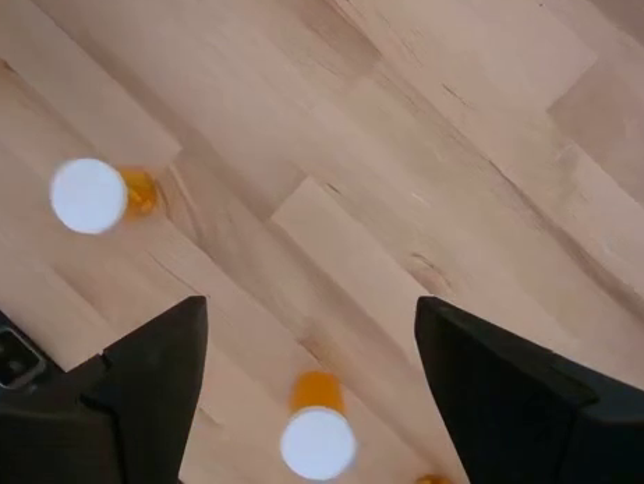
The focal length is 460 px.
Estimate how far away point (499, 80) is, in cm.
30.0
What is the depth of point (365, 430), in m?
0.338
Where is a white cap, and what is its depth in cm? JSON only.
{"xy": [319, 444], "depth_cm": 27.1}
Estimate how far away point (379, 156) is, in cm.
31.4
